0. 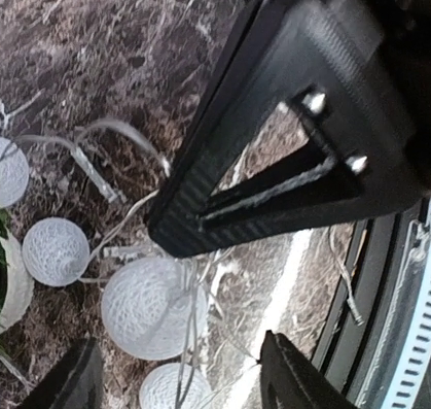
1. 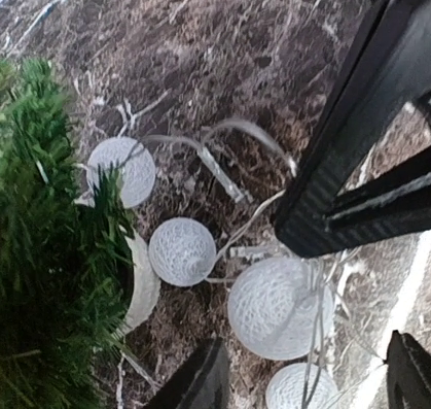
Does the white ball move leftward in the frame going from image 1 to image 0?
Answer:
yes
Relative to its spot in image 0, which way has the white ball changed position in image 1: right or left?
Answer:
right
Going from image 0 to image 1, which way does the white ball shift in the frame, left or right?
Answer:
right
